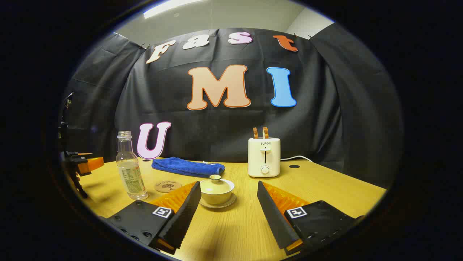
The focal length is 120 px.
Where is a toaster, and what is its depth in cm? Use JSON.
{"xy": [264, 157], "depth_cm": 43.4}
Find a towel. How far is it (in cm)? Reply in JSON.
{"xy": [188, 167], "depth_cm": 48.1}
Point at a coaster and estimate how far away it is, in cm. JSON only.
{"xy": [168, 186], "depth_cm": 31.7}
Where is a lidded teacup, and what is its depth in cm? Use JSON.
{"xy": [216, 191], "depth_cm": 22.7}
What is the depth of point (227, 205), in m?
0.229
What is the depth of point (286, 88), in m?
0.649
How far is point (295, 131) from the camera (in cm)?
65.6
